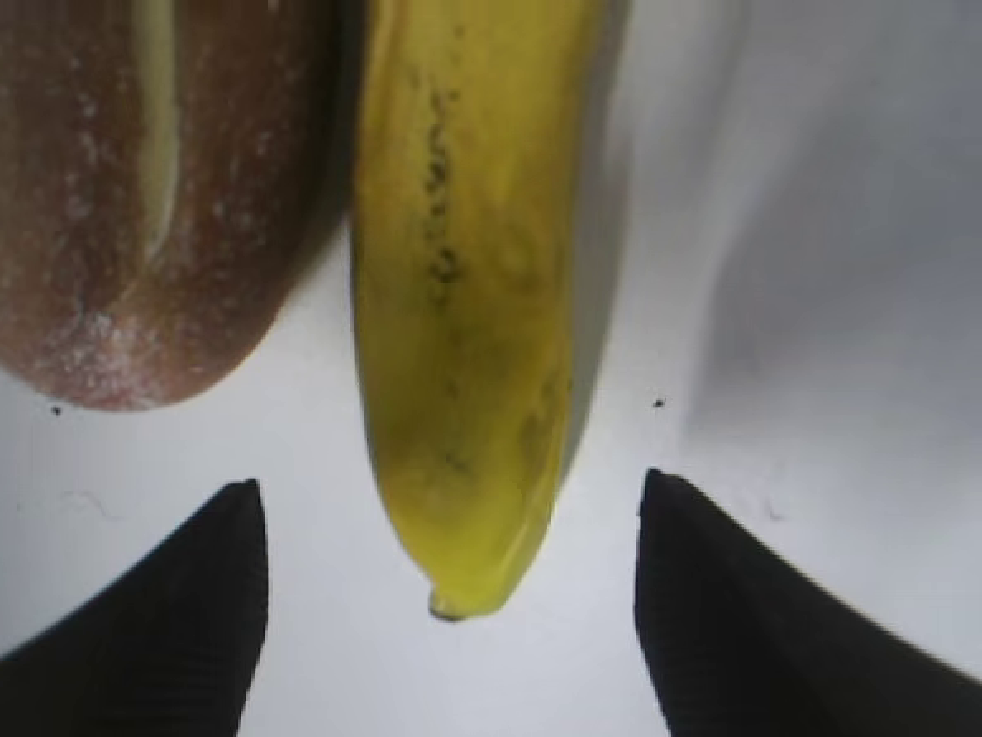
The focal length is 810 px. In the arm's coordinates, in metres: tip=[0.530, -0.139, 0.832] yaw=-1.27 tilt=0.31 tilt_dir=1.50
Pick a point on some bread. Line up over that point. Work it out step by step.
Bread: at (124, 182)
Where the gripper would land: (469, 498)
Gap right in the image ≈ -0.041 m
Gap up in the image ≈ 0.051 m
Image right, in the arm's axes = (cos(yaw), sin(yaw)) = (cos(-1.27), sin(-1.27)) = (0.296, -0.955)
Image up, in the arm's axes = (-sin(yaw), cos(yaw)) = (0.955, 0.296)
Move = gap right * image right + gap up * image up = -0.041 * (0.296, -0.955) + 0.051 * (0.955, 0.296) = (0.037, 0.054) m
New position = tip + move = (0.530, -0.139) + (0.037, 0.054) = (0.567, -0.085) m
Distance to move = sqrt(0.037^2 + 0.054^2) = 0.065 m
Already lined up (within 0.02 m)? 0.065 >= 0.02, so no
